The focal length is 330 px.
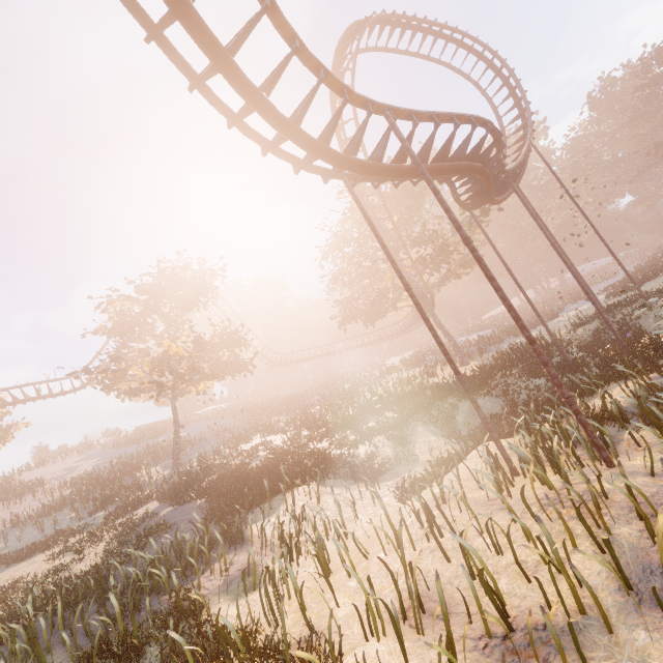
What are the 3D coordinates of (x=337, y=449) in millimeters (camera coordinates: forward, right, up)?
(18781, 323, -6661)

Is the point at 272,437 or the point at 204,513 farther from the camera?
the point at 272,437

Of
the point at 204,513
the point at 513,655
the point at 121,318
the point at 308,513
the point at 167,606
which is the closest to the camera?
the point at 513,655

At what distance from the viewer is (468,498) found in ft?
24.7

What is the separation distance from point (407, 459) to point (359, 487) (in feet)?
7.80

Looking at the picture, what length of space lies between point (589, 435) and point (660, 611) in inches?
138

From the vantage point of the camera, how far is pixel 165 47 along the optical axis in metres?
6.55

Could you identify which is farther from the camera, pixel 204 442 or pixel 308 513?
pixel 204 442

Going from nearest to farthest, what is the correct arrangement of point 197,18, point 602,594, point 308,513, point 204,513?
point 602,594
point 197,18
point 308,513
point 204,513

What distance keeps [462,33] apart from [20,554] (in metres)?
40.4

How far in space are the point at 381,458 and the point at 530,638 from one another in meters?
10.8

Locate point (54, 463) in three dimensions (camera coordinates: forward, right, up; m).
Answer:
(43.91, -36.70, -17.49)

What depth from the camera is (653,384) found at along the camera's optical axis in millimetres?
8914

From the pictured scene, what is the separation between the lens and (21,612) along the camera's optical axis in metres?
10.6

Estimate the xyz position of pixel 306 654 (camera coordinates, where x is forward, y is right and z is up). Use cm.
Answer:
(382, -29, -372)

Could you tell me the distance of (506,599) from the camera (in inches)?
187

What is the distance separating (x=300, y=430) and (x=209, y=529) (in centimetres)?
1424

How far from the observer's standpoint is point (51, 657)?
306 inches

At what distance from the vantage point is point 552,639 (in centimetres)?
357

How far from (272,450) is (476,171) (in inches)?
756

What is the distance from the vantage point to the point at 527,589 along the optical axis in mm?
4734

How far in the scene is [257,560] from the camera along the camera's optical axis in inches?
380

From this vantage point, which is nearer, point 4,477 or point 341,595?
point 341,595
